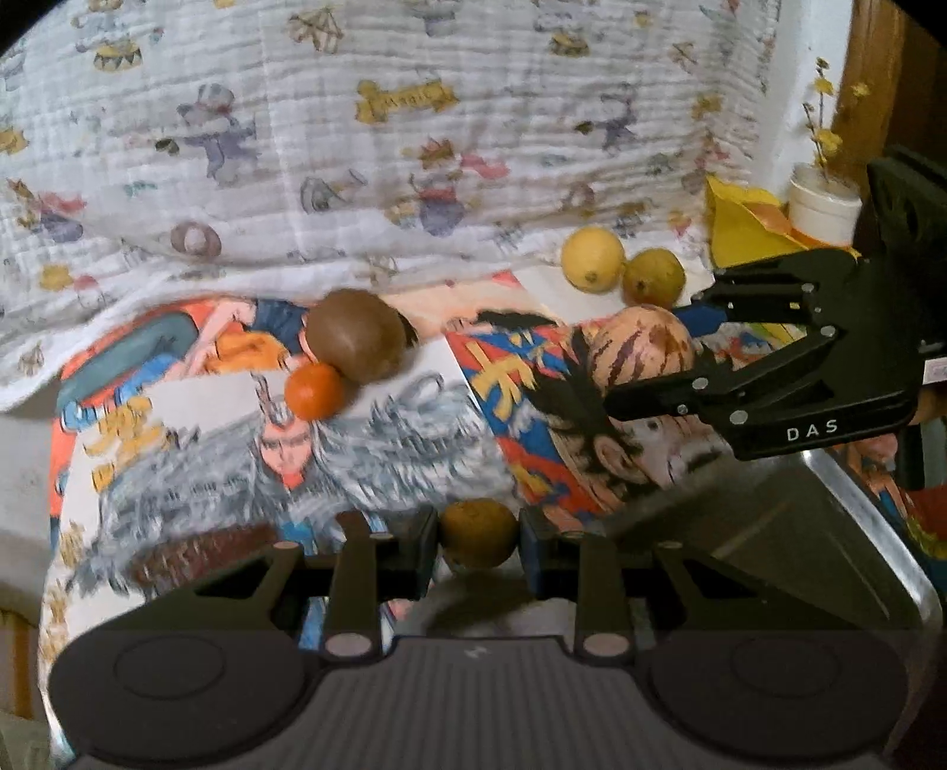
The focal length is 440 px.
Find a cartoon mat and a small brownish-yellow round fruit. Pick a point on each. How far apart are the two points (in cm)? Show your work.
Cartoon mat: pixel (356, 438), depth ~ 23.1 cm
Small brownish-yellow round fruit: pixel (477, 532), depth ~ 14.6 cm
Difference in the image plane ~ 7.1 cm
Depth difference = 23.1 - 14.6 = 8.5 cm
Total distance = sqrt(difference in the image plane**2 + depth difference**2) = sqrt(7.1**2 + 8.5**2) = 11.1 cm
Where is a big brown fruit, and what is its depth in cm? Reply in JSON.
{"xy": [356, 344], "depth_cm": 23.5}
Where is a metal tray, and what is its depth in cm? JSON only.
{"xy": [828, 532], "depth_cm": 20.3}
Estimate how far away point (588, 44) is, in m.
0.24
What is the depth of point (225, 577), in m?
0.07
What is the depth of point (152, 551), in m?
0.16
